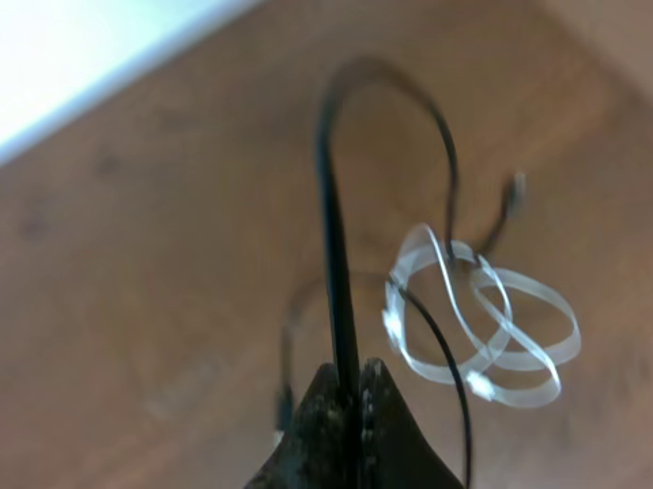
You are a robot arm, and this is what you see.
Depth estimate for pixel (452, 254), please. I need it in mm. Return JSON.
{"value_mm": 397}

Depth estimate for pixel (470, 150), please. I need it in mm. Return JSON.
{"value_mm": 422}

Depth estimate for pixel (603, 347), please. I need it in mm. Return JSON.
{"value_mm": 366}

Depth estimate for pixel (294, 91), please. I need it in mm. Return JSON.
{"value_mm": 453}

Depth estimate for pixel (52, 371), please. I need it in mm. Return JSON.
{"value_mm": 397}

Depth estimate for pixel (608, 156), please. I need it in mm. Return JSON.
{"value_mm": 409}

